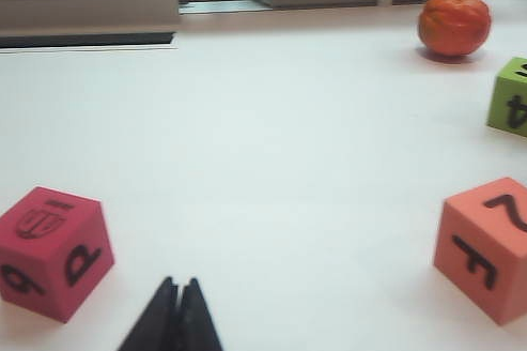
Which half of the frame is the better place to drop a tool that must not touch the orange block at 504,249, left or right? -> Left
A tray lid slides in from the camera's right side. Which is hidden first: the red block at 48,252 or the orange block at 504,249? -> The orange block
